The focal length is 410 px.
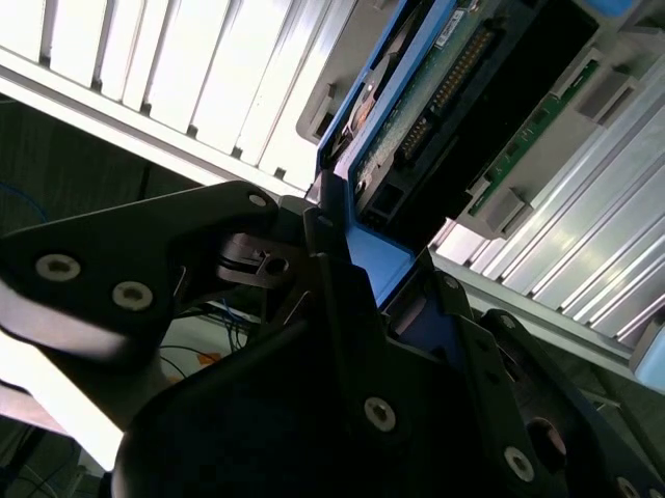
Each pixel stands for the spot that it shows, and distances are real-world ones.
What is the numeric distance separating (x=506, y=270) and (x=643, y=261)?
0.128 m

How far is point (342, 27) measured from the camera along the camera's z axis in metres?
0.295

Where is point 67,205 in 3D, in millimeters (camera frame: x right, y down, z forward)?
(-854, -132, 1318)

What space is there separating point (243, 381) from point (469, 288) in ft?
1.240

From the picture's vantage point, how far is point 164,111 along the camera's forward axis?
332 mm

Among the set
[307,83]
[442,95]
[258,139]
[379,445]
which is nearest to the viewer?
[379,445]

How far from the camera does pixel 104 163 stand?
4.051 feet

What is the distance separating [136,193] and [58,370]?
1.355 m

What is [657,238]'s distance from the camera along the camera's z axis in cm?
37.6

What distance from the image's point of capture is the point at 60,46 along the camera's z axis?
12.15 inches

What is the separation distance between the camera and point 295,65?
1.019 feet

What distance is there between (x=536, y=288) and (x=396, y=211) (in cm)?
34.4

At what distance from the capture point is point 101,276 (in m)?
0.069

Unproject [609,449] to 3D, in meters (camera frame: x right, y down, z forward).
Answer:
(0.058, 0.042, 0.085)

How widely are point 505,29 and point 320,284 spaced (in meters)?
0.079

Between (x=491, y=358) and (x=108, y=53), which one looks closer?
(x=491, y=358)

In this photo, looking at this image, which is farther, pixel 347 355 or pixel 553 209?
pixel 553 209

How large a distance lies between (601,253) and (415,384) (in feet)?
1.273

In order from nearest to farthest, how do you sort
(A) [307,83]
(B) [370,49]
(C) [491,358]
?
1. (C) [491,358]
2. (B) [370,49]
3. (A) [307,83]

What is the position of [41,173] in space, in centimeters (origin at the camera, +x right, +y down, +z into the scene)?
(-90.2, -22.7, 126.5)

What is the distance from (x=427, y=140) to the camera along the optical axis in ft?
0.389

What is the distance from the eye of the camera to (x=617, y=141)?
13.04 inches

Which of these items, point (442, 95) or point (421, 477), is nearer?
point (421, 477)
